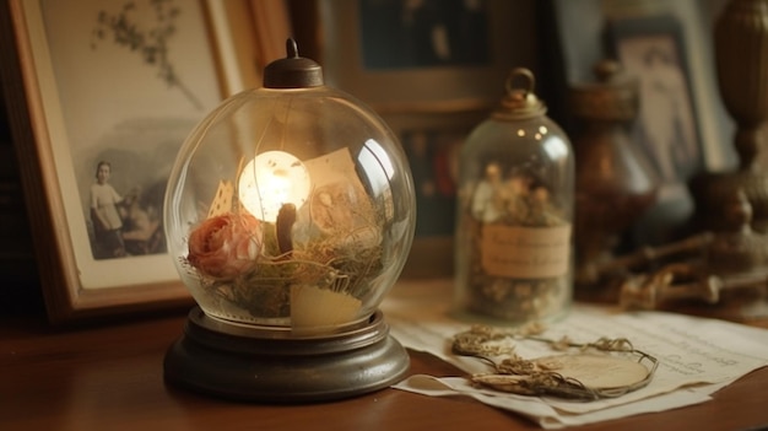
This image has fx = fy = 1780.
By my estimate, the framed vintage photograph @ (661, 116) is 1.4m from the camera.
Tip to tip, the glass dome lamp @ (290, 243) measures about 0.2m.
Between the framed vintage photograph @ (661, 116) and the aged paper label on jar @ (525, 251), the one that would be longer end to end is the framed vintage photograph.
